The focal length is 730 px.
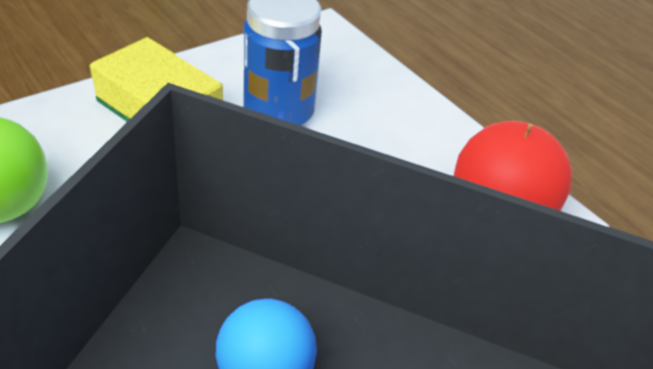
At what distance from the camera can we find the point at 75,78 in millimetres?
1743

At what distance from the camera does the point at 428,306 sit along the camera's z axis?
18.31 inches

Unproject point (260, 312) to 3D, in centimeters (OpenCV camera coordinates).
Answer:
(-3.6, 7.0, 39.6)

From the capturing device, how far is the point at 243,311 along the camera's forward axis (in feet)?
1.313

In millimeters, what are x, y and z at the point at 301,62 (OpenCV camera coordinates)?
(-19, -93, 559)

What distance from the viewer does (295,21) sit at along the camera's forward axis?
53.8 centimetres

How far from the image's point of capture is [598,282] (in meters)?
0.399

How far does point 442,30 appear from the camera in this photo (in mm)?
2057

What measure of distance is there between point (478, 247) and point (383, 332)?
0.089 metres

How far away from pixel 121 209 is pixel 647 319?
0.303m

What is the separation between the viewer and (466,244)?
41.9 centimetres

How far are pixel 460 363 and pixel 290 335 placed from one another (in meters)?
0.122

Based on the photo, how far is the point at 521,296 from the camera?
16.85 inches
